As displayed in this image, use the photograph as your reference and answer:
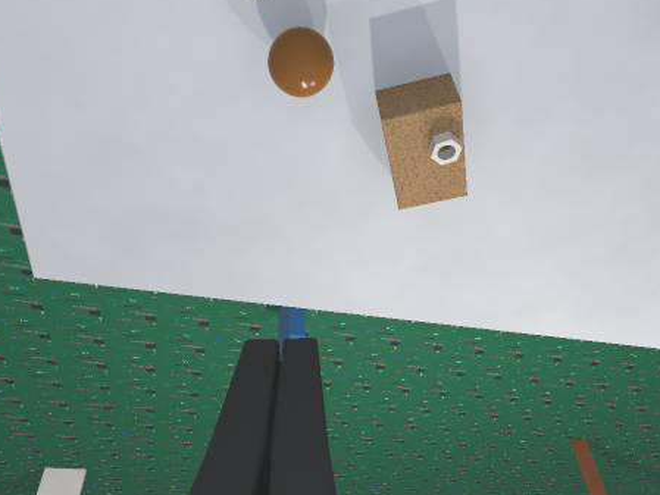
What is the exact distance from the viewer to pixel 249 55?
0.35 m

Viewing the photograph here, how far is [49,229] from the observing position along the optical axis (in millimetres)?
461

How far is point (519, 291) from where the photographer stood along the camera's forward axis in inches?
22.08

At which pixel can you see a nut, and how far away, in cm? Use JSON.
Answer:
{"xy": [449, 153], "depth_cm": 36.5}

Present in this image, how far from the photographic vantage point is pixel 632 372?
2.33 metres

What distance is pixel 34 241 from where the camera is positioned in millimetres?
471

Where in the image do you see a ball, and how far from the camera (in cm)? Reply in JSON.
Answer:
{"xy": [300, 62], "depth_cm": 31.3}

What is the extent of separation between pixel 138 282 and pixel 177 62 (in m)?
0.25

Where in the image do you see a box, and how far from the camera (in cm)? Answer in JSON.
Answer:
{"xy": [413, 137], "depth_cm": 35.9}

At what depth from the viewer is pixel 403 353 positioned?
211.6 cm

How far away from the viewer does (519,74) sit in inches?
14.56

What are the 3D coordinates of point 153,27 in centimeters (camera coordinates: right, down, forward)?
(-11.4, -14.2, 33.4)

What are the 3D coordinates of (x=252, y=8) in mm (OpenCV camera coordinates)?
(-49, -152, 328)

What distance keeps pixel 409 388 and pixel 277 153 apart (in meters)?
2.10

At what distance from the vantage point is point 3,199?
1422mm

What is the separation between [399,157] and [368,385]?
2.06 meters

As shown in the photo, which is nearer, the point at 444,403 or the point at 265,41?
the point at 265,41

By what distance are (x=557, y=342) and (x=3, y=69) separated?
2175 mm
